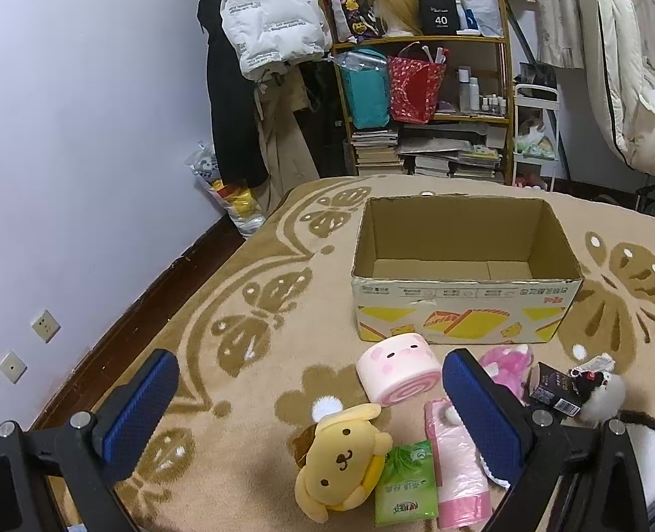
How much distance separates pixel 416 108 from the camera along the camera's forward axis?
3.353ft

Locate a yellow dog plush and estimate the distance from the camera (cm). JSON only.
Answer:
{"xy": [340, 463], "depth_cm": 21.3}

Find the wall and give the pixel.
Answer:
(35,133)

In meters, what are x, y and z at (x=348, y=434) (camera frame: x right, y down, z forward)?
(0.018, 0.137, 0.229)

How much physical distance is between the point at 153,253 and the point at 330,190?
2.755 feet

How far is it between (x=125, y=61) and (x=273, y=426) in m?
1.286

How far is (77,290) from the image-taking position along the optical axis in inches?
33.21

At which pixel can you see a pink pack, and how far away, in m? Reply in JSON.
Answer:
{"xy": [459, 477], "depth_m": 0.209}

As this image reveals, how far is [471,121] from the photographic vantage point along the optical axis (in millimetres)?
1088

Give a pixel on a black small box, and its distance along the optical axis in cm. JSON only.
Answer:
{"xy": [553, 386], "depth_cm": 23.8}

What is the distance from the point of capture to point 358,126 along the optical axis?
1.162 m

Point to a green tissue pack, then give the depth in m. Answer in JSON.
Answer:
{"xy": [406, 486], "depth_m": 0.209}

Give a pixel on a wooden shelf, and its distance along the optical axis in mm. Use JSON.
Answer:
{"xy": [501, 77], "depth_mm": 1016}

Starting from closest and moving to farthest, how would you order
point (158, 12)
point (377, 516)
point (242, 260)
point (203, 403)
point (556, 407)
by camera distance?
point (377, 516), point (556, 407), point (203, 403), point (242, 260), point (158, 12)

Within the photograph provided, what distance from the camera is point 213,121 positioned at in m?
1.089

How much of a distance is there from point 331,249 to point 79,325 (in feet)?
3.228

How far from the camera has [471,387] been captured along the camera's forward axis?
84mm

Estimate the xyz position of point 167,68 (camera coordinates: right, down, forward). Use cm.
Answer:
(-65.2, -82.2, 98.3)

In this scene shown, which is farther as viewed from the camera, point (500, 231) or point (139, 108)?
point (139, 108)

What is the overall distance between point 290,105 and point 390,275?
988 millimetres

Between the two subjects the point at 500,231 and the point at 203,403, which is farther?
the point at 500,231

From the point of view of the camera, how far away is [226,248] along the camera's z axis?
4.836 feet

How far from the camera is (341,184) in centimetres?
73.1
